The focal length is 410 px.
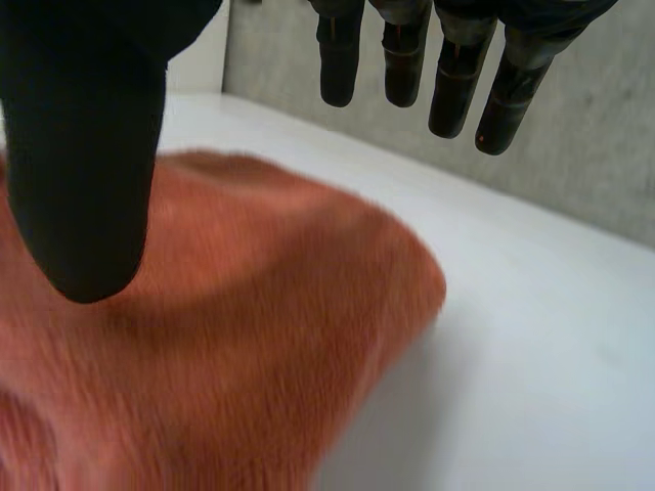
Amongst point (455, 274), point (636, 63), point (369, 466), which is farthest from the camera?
point (636, 63)

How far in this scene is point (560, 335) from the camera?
10.72 inches

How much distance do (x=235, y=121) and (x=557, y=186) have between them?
496 mm

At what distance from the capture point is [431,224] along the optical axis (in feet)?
1.383

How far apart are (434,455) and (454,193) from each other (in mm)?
430

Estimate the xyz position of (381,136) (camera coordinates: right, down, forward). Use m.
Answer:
(0.099, -0.183, 0.698)

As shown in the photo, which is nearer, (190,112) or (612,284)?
(612,284)

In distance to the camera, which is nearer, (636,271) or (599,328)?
(599,328)

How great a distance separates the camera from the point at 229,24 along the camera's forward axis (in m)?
0.823

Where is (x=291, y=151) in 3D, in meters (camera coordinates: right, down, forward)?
(-0.046, -0.127, 0.569)

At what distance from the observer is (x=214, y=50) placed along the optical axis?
2.662ft

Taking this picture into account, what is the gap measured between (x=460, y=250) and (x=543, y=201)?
28.4 cm

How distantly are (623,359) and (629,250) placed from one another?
307mm

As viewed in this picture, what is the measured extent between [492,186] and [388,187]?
8.06 inches

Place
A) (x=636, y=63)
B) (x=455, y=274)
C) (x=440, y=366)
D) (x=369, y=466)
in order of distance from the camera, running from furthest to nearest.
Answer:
(x=636, y=63) > (x=455, y=274) > (x=440, y=366) > (x=369, y=466)

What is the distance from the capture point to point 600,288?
0.361 m

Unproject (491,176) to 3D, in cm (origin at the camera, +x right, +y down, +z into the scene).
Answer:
(25.4, -10.0, 61.0)

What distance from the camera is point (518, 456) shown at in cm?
17.9

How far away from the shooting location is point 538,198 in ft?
1.904

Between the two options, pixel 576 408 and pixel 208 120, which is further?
pixel 208 120

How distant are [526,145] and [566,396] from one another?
44.7 centimetres

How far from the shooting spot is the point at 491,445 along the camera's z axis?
181mm

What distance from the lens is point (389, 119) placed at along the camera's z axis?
68.2cm
